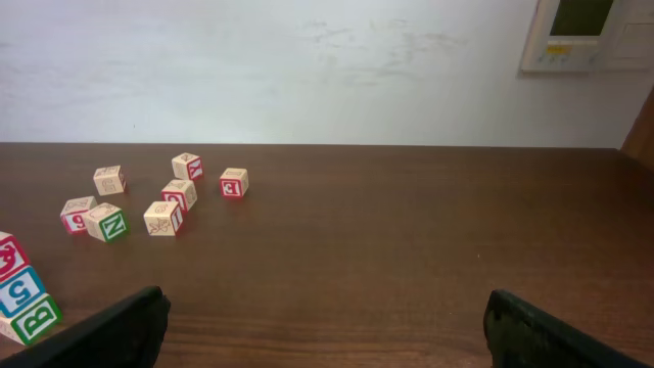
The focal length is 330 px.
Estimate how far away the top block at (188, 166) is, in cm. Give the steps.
True span ~ 4.1 cm
Endpoints: (173, 166), (201, 166)
Span in pixels = 201 - 173 = 28 px
Depth = focal length * true span / span in pixels = 330 * 4.1 / 28 = 48.3 cm
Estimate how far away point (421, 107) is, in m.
0.59
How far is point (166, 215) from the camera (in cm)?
37.5
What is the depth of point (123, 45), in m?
0.54
